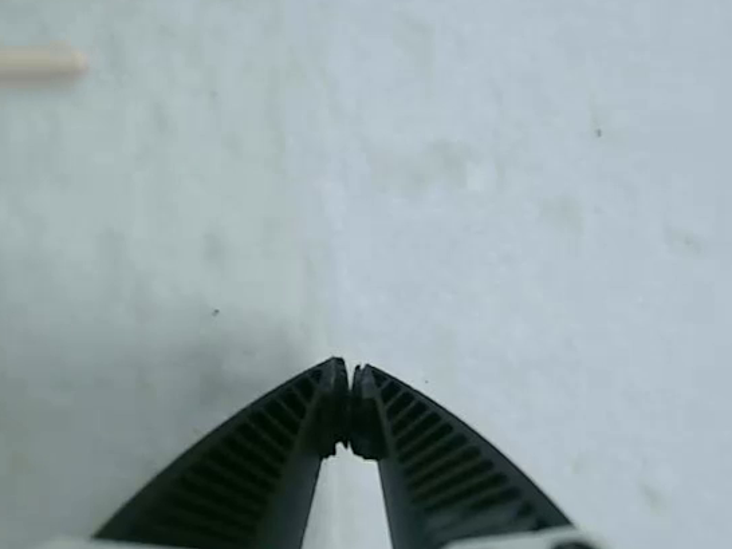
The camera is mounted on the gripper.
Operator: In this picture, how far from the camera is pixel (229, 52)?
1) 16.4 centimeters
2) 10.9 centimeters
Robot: 1
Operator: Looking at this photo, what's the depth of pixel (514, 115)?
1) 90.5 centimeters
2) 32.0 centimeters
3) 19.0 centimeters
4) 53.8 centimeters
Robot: 3
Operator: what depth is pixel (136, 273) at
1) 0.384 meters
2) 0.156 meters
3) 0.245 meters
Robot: 2
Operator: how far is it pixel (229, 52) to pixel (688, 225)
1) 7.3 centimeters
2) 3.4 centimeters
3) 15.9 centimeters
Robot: 3
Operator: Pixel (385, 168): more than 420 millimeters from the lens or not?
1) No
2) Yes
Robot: 1
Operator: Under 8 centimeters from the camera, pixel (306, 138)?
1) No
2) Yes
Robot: 1
